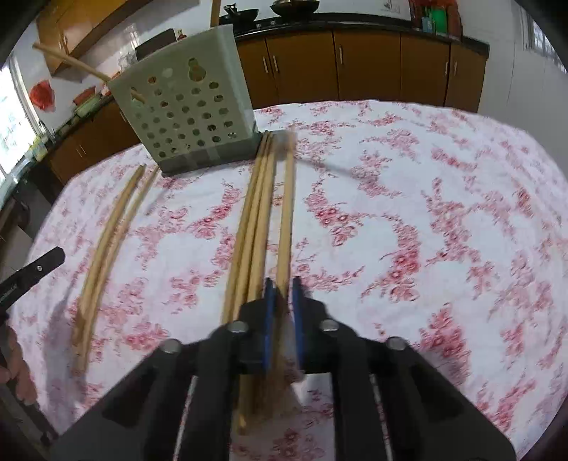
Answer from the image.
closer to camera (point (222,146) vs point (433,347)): point (433,347)
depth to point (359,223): 15.4 cm
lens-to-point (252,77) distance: 107.6 cm
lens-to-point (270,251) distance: 15.3 cm
